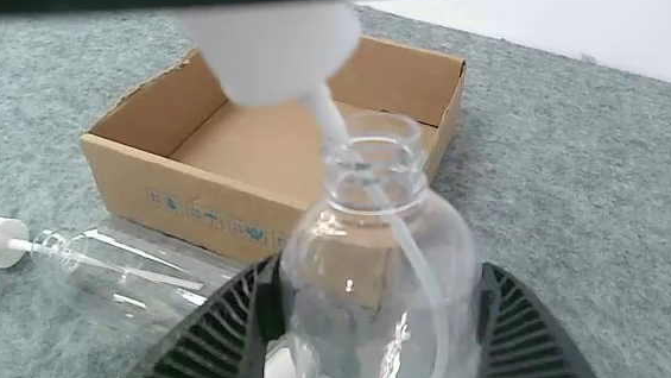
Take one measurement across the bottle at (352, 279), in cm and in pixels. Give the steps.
Actual size: about 4.3 cm
Endpoints: (282, 279), (479, 279)
Size in pixels = 479 - 282 = 197 px
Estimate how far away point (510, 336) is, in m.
0.098
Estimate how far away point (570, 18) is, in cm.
42.9
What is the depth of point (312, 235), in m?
0.114
